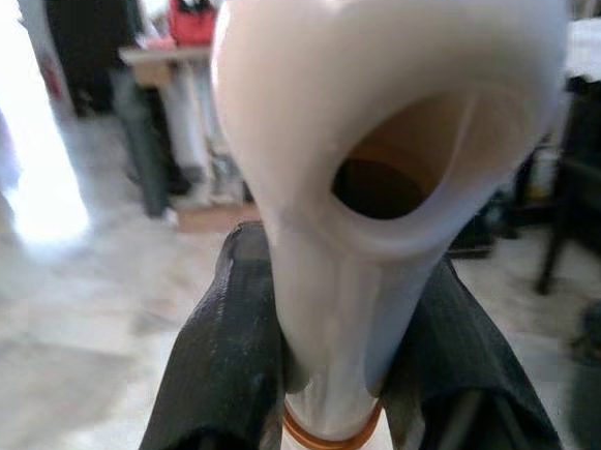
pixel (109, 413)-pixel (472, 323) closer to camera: pixel (472, 323)
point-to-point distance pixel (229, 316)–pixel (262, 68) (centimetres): 3.5
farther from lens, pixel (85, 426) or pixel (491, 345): pixel (85, 426)
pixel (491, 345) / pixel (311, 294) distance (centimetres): 2.7
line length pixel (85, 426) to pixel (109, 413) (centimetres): 5.3
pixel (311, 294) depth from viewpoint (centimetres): 5.7
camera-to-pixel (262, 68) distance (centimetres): 5.0
